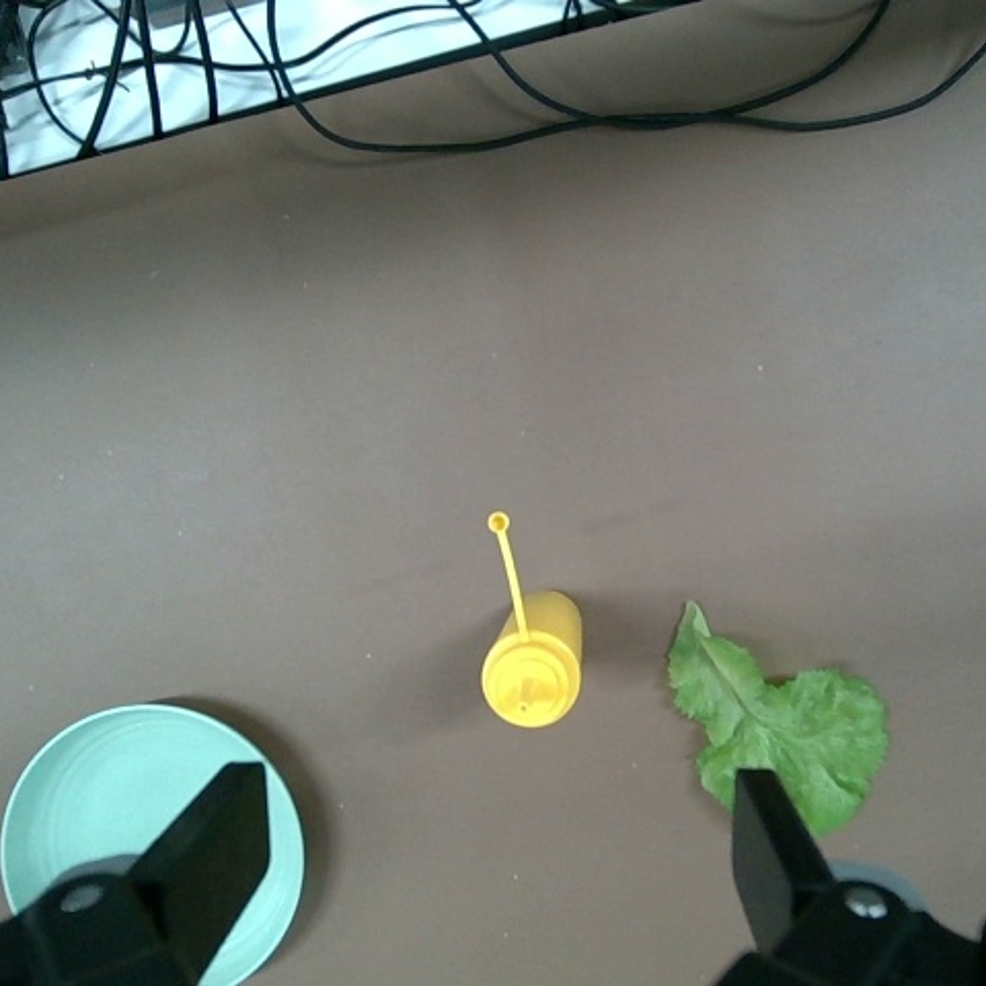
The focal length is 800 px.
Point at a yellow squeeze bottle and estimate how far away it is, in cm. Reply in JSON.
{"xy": [535, 662], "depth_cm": 36.9}
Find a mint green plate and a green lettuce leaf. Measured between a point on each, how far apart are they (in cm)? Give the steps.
Mint green plate: pixel (109, 781), depth ≈ 52.7 cm
Green lettuce leaf: pixel (812, 728), depth ≈ 50.4 cm
Difference in the image plane ≈ 46.4 cm
Depth difference = 52.7 − 50.4 = 2.3 cm
Straight-line distance = √(difference in the image plane² + depth difference²) = √(46.4² + 2.3²) = 46.5 cm
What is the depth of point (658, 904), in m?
0.522
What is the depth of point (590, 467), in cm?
51.7
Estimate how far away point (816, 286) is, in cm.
50.8
